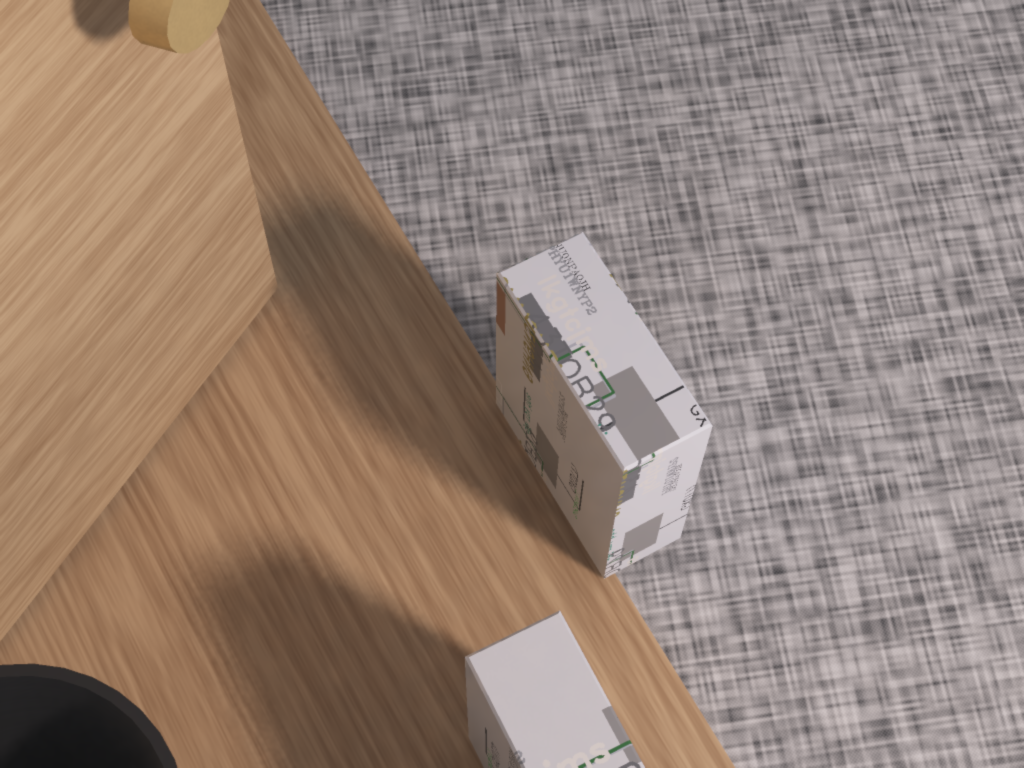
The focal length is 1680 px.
A straight line from the spot at pixel (x=589, y=452) to the box located at (x=596, y=404) would be 0.021 metres long.
The image puts the box located at (x=596, y=404) at a depth of 0.459 metres.
The distance from the camera to the spot at pixel (x=589, y=452) is 0.474 metres.
From where the picture was taken, the spot at pixel (x=718, y=334) is about 0.571 metres away.
Of the spot at pixel (x=561, y=709) and the spot at pixel (x=941, y=224), the more distant from the viewpoint is the spot at pixel (x=941, y=224).
The camera sees the spot at pixel (x=504, y=46) at a depth of 0.622 metres.
From the viewpoint of this photo, the spot at pixel (x=865, y=421) is 0.558 metres away.
